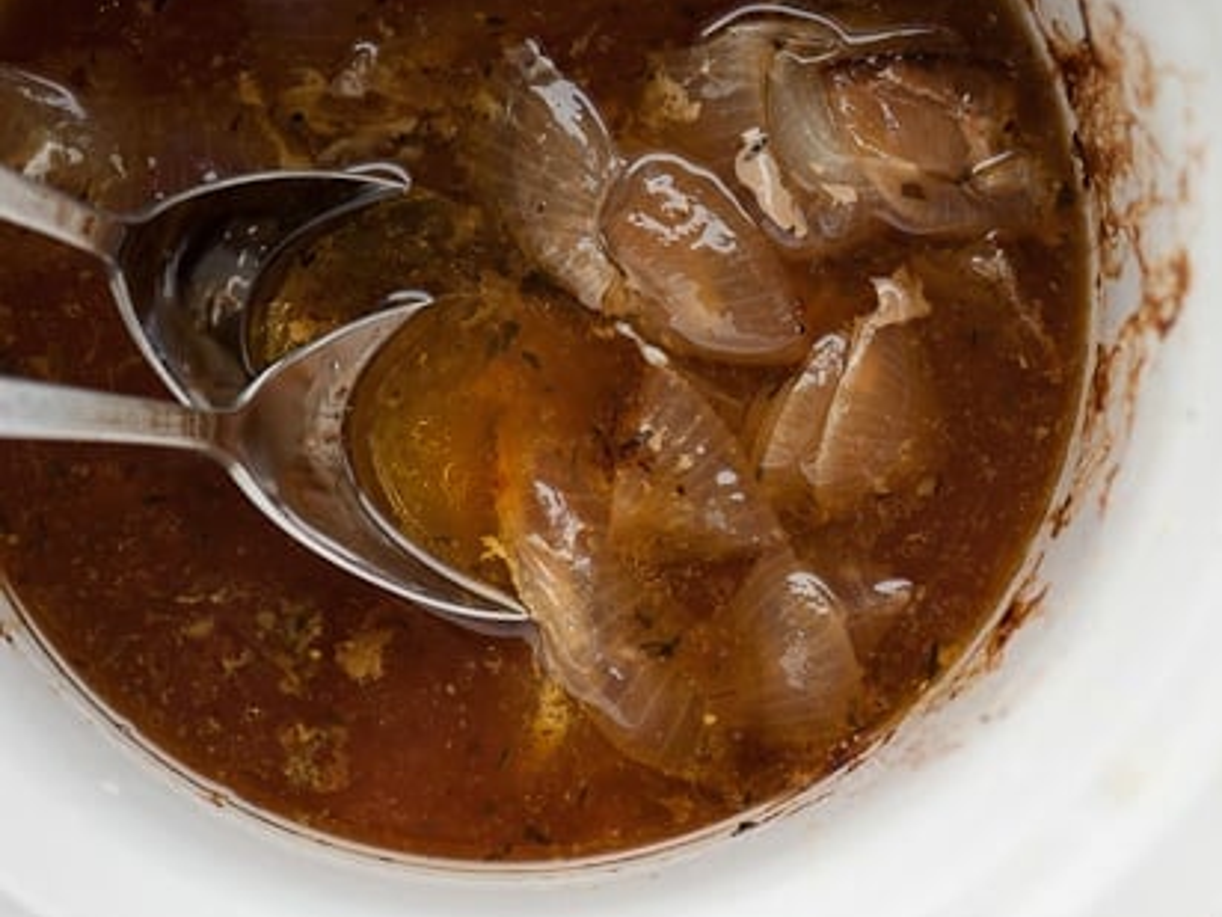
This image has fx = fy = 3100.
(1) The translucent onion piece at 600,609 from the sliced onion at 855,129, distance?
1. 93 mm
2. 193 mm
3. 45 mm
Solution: 1
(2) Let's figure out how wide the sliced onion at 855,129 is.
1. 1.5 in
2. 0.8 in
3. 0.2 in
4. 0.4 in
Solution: 1
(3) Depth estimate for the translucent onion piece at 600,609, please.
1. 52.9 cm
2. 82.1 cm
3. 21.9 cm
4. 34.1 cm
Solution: 1
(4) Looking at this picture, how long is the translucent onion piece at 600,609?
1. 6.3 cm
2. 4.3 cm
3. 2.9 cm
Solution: 1
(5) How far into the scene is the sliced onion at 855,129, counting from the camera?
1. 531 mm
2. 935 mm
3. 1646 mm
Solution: 1
